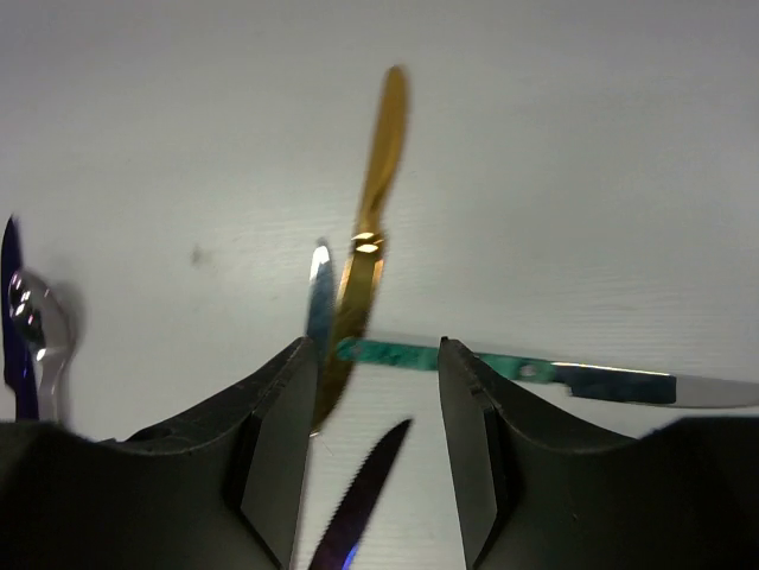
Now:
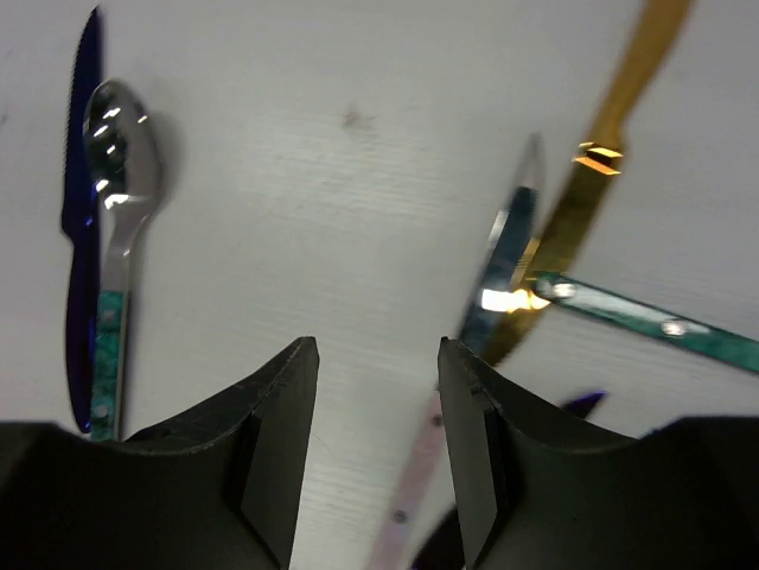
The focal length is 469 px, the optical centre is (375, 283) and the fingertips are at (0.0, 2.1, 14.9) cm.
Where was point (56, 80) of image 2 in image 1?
out of view
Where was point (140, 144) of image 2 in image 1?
[49, 311]
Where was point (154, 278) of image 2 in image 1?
[77, 407]
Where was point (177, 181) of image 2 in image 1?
[83, 330]
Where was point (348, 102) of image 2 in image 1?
[192, 244]
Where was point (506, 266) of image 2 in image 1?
[321, 340]
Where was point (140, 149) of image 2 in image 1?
[50, 314]
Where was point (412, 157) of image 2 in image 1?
[241, 274]
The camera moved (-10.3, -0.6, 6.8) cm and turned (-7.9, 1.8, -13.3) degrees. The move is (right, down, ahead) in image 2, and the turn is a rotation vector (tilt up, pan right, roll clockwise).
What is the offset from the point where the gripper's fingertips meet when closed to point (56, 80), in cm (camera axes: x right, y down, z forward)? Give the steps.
Match in image 1: out of view, so can't triangulate
Estimated depth: about 24.9 cm
Right of the camera: about -17.2 cm
Down from the camera: about -10.9 cm
From the fingertips = (right, down, depth) - fingertips = (-17.2, -10.9, 24.9) - (0.0, 2.1, 14.9) = (-17.2, -13.0, 10.0) cm
Would the fingertips close on that exact spot? no
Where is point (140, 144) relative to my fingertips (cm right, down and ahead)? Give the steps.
Match in image 1: (49, 311)
Lens distortion: small
With the camera's turn undone = (49, 311) rotated by (7.9, -1.8, 13.3) degrees = (32, 166)
Shift in x = 32 - 140 = -108 px
Pixels from centre = 32 - 375 = -343 px
Depth = (focal length * move right - pixels from centre * move ahead) / shift = (469 * (-10.3) - (-343) * 6.8) / (-108) = (-4830.7 - (-2332.4)) / (-108) = -2498.3 / (-108) = 23.1 cm
Right of the camera = (x - centre x) * depth / focal length = (140 - 375) * 23.1 / 469 = -11.6 cm
Down from the camera = (y - centre y) * depth / focal length = (144 - 283) * 23.1 / 469 = -6.8 cm
From the fingertips = (right, down, depth) - fingertips = (-11.6, -6.8, 23.1) - (0.0, 2.1, 14.9) = (-11.6, -8.9, 8.2) cm
Would the fingertips close on that exact spot? no
